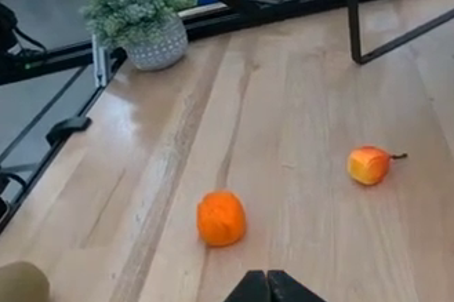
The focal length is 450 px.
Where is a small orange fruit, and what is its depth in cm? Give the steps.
Location: (220, 208)
Edge pixels: (222, 190), (222, 246)
Size in the image = 246 - 190 = 56 px
True size ~ 4.2 cm
Distance from the camera = focal length * true size / size in the image = 450 * 4.2 / 56 = 33.8 cm
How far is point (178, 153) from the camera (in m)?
0.468
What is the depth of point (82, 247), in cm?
39.3
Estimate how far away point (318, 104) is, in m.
0.464
